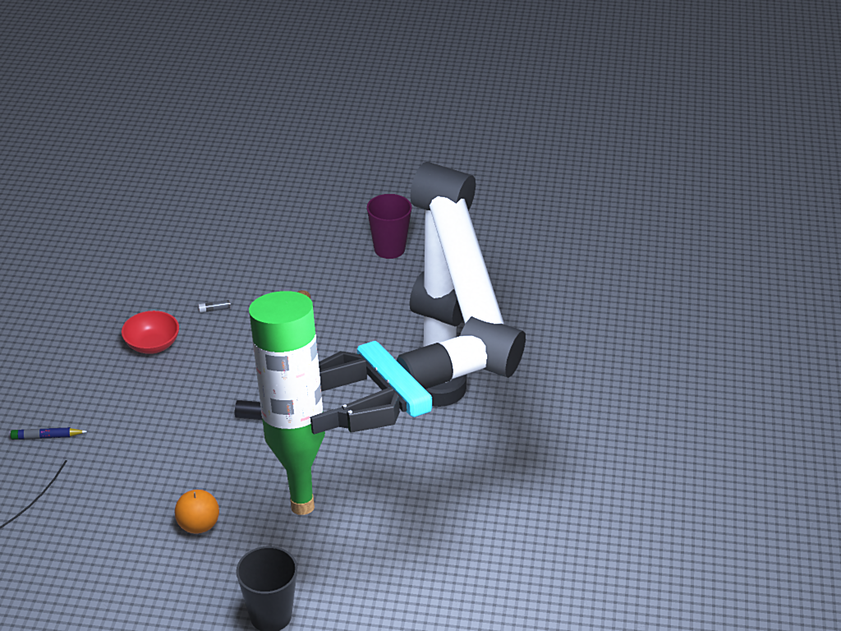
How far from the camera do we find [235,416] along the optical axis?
92.56 inches

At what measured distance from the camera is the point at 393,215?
2.66 m

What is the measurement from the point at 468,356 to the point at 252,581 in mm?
415

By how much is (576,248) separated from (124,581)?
0.99 metres

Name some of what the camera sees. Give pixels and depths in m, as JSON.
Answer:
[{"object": "marker", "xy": [44, 433], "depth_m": 2.316}]

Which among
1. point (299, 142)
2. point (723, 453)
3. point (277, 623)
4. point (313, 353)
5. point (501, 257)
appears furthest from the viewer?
point (299, 142)

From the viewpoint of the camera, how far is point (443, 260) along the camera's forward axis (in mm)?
2214

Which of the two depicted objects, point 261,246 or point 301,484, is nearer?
point 301,484

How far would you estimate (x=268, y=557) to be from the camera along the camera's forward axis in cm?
205.3

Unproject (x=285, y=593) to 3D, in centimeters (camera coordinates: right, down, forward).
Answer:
(-17.3, 35.6, 200.4)

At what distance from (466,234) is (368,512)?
16.79 inches

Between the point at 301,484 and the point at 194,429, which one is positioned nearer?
the point at 301,484

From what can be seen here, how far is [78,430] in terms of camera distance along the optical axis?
232.4 centimetres

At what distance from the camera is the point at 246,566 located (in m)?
2.04

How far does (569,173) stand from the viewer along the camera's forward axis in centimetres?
284.4

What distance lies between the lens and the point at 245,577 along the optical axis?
204.5 cm

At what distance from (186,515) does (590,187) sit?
1.04 metres

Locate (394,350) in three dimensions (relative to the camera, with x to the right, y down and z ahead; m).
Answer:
(-0.041, 0.055, 2.478)
